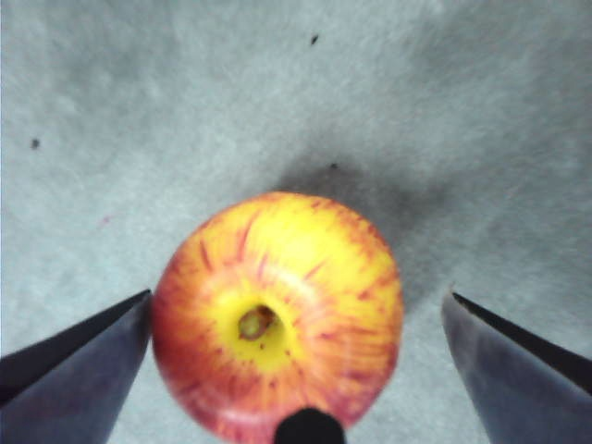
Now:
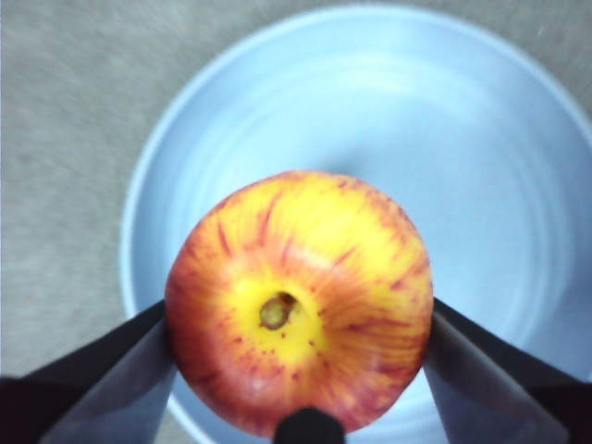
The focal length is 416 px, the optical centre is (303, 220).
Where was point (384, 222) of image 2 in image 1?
moved
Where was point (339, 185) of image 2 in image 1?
moved
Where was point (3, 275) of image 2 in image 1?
out of view
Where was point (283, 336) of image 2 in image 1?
moved
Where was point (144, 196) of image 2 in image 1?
out of view
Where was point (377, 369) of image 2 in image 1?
moved
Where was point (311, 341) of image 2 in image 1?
moved
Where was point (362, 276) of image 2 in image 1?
moved
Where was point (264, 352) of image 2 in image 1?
moved
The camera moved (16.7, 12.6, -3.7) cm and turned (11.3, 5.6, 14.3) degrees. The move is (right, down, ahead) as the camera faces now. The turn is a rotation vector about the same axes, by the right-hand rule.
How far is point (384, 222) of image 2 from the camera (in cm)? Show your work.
Match in image 1: it moved, so can't triangulate
Depth ≈ 9.5 cm
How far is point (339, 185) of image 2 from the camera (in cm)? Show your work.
Match in image 1: it moved, so can't triangulate
Depth ≈ 9.8 cm
